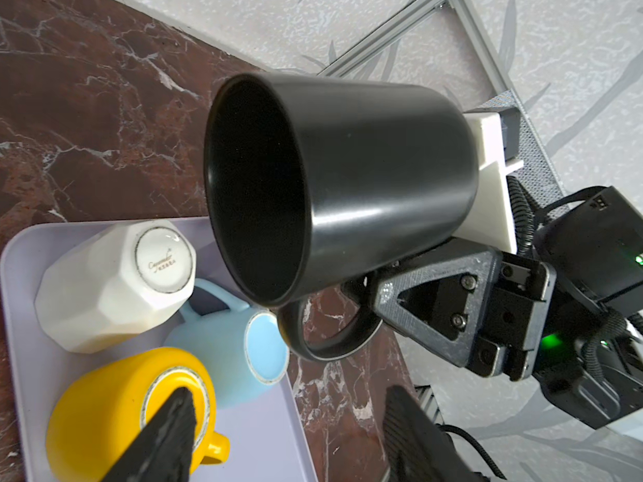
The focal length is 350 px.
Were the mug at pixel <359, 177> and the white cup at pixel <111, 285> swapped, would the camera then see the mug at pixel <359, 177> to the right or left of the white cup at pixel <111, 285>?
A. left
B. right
A. left
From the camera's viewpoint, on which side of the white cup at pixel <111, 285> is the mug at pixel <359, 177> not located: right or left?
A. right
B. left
B. left
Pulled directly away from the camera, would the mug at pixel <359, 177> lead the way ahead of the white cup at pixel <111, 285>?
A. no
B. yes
A. no
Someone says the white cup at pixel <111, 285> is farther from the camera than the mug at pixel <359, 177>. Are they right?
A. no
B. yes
B. yes
